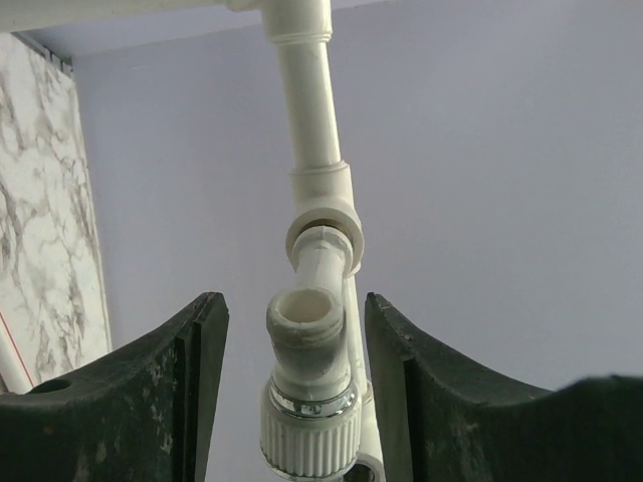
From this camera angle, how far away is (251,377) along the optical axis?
2.396 feet

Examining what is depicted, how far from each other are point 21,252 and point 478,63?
756 mm

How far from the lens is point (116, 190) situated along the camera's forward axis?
756 mm

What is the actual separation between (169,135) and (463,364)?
76.7cm

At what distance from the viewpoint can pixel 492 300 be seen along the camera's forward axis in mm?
728

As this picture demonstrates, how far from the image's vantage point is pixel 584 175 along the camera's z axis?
2.424 feet

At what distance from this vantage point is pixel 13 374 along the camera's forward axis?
0.477m

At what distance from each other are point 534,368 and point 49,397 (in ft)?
2.588

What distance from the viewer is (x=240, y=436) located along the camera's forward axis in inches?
28.55

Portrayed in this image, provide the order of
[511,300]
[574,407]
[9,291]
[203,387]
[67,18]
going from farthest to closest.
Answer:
[511,300]
[9,291]
[67,18]
[203,387]
[574,407]

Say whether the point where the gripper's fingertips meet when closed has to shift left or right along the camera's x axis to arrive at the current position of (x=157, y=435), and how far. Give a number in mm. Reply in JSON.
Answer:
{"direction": "left", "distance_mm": 22}

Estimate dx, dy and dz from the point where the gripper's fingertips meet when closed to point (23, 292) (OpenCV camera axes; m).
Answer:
(-0.364, 0.045, 0.382)

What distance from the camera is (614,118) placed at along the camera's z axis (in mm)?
745

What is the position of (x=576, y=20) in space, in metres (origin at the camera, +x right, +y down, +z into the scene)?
(0.438, -0.380, 0.757)

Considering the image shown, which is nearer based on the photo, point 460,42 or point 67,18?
point 67,18

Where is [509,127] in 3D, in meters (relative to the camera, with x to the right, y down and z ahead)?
(0.319, -0.194, 0.747)

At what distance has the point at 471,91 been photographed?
0.752 meters

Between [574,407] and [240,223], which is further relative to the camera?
[240,223]

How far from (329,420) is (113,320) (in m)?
0.702

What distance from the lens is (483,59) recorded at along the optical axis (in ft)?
2.478

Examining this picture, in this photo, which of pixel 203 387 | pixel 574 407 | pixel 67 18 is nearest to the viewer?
pixel 574 407

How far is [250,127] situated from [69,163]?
298mm

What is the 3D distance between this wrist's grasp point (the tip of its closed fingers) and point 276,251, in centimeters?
59.7

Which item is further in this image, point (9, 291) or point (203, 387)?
point (9, 291)

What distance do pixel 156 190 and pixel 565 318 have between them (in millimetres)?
725

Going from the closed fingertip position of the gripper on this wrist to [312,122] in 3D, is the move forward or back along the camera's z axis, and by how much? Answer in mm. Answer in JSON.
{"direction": "forward", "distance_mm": 77}

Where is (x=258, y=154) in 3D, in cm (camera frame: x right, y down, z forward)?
(-11.0, -15.0, 75.4)
